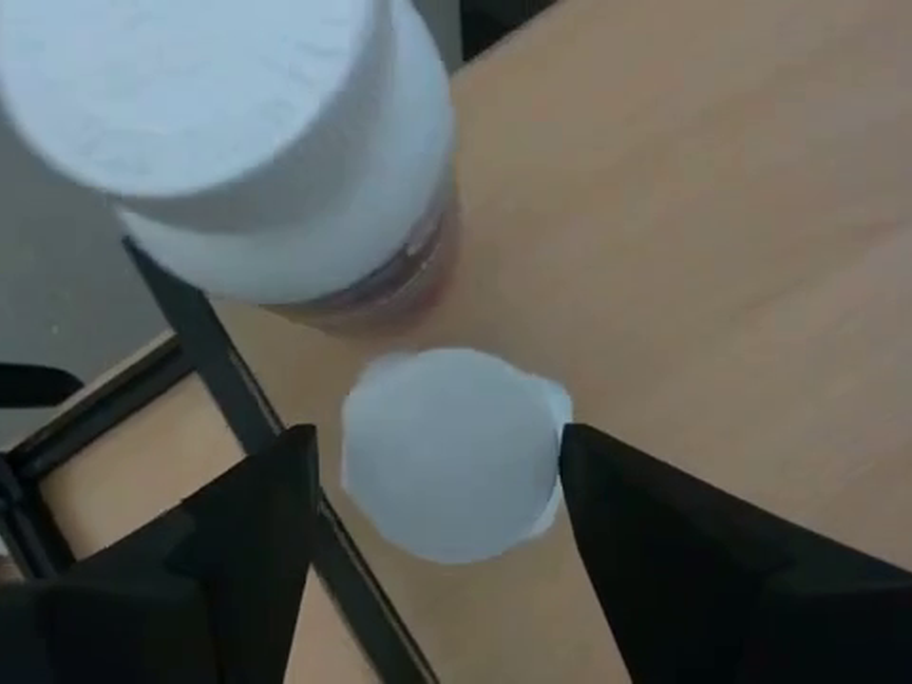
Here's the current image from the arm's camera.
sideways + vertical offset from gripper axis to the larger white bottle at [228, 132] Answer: Left by 28 mm, then up by 54 mm
